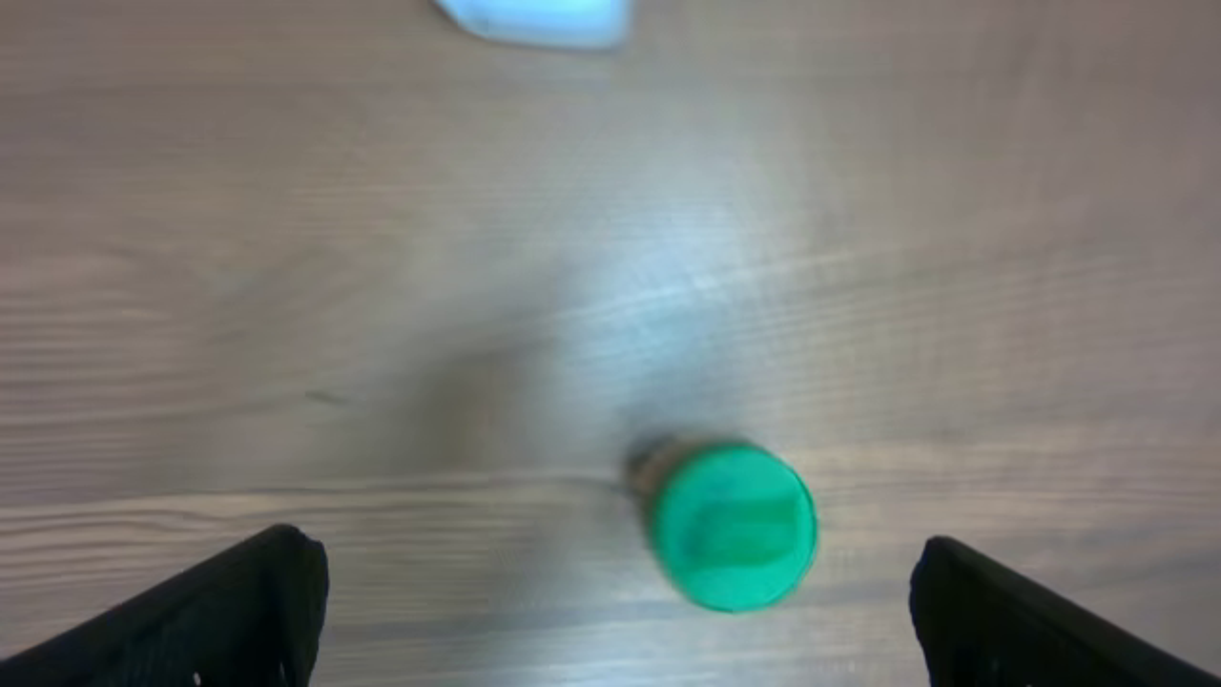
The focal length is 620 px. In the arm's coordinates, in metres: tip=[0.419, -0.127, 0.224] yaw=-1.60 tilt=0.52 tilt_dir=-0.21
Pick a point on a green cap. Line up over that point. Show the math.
Green cap: at (735, 518)
Going straight down, the gripper lands at: (567, 431)
Error right in the picture ~ 0.064 m
Error up in the picture ~ -0.027 m
Picture right, in the arm's axes = (cos(yaw), sin(yaw)) = (cos(-1.60), sin(-1.60)) = (-0.029, -1.000)
Picture up, in the arm's axes = (-sin(yaw), cos(yaw)) = (1.000, -0.029)
Move = error right * picture right + error up * picture up = 0.064 * (-0.029, -1.000) + (-0.027) * (1.000, -0.029) = (-0.029, -0.063) m
Target = tip + move = (0.419, -0.127) + (-0.029, -0.063) = (0.390, -0.190) m
Distance to move = sqrt((-0.029)**2 + (-0.063)**2) = 0.069 m
Lined up before moving (within 0.02 m)? 0.069 >= 0.02, so no
